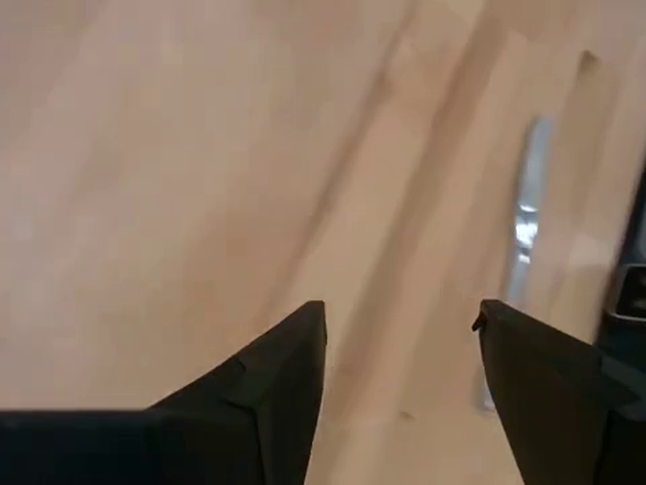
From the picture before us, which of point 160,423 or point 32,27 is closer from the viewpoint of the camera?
point 160,423

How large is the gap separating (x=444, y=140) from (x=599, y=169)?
0.145m

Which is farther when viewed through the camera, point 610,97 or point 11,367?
point 610,97

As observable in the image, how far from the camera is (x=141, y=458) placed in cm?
3.7

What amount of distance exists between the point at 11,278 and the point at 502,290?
0.277 metres

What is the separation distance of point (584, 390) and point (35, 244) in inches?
8.99

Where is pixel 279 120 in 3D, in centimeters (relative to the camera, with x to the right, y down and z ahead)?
(-2.4, -7.0, 25.2)

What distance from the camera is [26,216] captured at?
0.211 m

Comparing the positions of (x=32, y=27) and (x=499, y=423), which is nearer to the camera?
(x=32, y=27)

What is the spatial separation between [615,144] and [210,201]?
0.320 meters

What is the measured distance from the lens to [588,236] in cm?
31.9

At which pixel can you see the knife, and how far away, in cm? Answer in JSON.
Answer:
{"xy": [526, 222], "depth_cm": 30.1}

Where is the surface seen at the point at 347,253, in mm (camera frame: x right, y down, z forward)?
(15, 7, 258)

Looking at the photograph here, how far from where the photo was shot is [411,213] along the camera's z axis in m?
0.273

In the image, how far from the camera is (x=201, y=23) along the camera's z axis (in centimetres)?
24.3

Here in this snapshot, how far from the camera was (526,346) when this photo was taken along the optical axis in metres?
0.077

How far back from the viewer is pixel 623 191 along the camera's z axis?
1.099ft

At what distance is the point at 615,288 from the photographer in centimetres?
31.2
